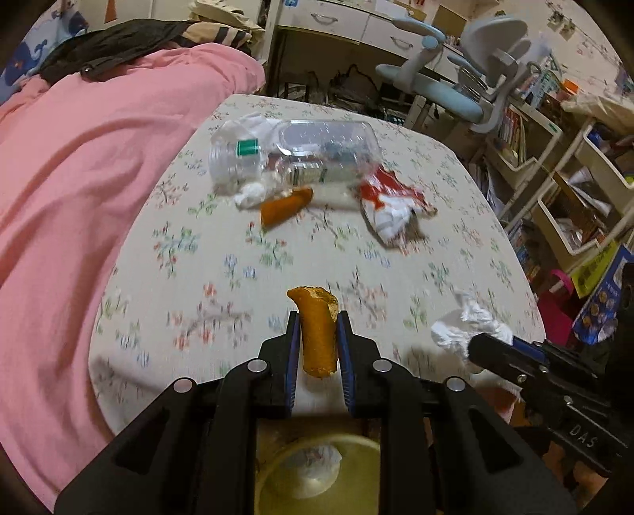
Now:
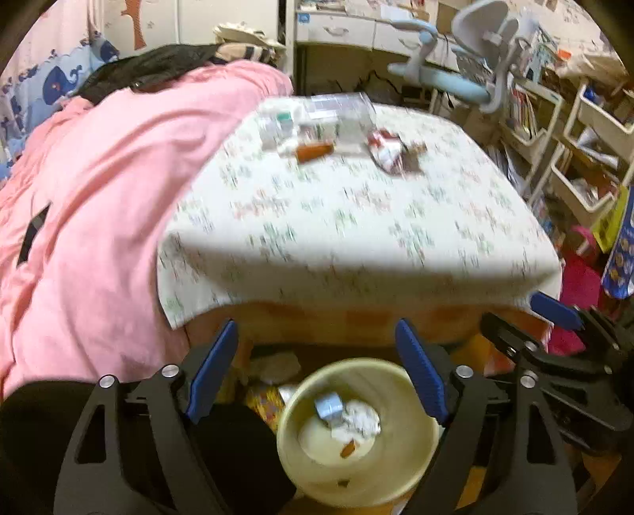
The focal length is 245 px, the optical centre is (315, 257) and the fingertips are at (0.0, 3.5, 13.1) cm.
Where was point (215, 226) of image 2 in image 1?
[151, 357]
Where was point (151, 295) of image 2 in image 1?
[101, 433]
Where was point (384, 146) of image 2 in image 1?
[385, 206]
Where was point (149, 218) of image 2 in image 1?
[67, 333]
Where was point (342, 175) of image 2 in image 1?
[324, 250]
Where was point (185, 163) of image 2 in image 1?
[108, 216]
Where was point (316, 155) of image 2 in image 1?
[288, 209]
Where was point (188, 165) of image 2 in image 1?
[114, 218]
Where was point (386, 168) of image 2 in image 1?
[384, 239]
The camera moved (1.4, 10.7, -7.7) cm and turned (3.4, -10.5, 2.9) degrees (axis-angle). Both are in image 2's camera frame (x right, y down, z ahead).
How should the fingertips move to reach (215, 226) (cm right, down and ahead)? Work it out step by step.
Match in image 1: (151, 357)
Lens distortion: too large to triangulate
Depth by eye ≈ 21.3 cm
Right of the camera ≈ -9.3 cm
Down from the camera ≈ -2.9 cm
From the fingertips = (right, down, depth) - fingertips = (-9.3, -2.9, 21.3) - (0.0, 3.5, 13.1) = (-9.3, -6.4, 8.2) cm
Between the fingers? no
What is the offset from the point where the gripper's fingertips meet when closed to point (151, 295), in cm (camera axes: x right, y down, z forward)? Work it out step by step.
Match in image 1: (101, 433)
Lens distortion: too large to triangulate
Depth by eye ≈ 18.5 cm
Right of the camera ≈ -15.0 cm
Down from the camera ≈ 3.4 cm
From the fingertips = (right, down, depth) - fingertips = (-15.0, 3.4, 18.5) - (0.0, 3.5, 13.1) = (-15.0, -0.1, 5.4) cm
Between the fingers? no
